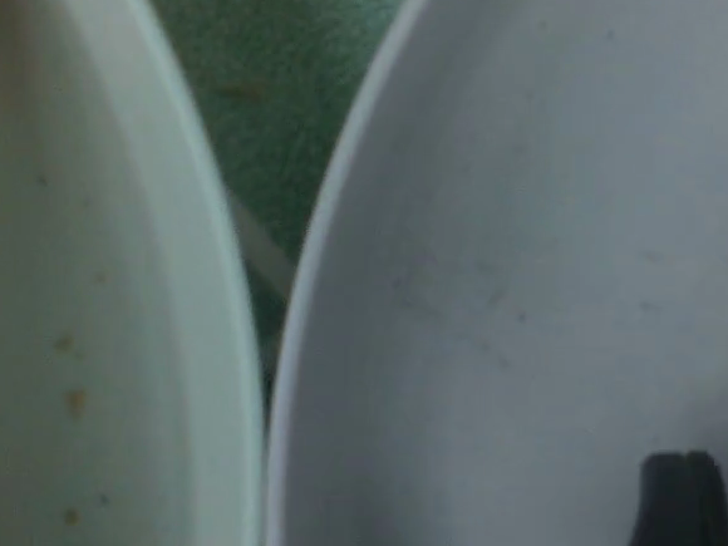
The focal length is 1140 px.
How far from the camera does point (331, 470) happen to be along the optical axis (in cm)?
10.7

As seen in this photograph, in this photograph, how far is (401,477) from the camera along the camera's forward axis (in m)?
0.113

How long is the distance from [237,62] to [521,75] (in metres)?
0.030

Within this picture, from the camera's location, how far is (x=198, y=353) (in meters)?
0.103

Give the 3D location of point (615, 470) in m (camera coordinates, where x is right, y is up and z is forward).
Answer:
(0.027, -0.021, 0.119)

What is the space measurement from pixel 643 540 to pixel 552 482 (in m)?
0.023

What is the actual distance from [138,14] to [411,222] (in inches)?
1.26

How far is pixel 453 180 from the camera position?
0.115 meters

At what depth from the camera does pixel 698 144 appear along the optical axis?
11.9 cm

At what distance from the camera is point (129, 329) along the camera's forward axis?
11.0 centimetres

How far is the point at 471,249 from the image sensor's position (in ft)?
0.382

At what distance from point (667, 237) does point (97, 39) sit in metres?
0.060

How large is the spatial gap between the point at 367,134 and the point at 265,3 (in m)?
0.025

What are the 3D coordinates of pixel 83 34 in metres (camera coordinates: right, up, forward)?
(-0.023, 0.020, 0.101)

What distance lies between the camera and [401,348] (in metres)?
0.114

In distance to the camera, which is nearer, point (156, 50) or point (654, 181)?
point (156, 50)

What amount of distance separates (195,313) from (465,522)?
0.116ft

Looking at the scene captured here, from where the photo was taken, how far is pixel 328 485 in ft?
0.349

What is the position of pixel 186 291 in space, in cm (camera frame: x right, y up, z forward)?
(-1.5, -0.2, 10.3)

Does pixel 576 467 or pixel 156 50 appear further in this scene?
pixel 576 467

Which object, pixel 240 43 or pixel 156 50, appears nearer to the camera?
pixel 156 50
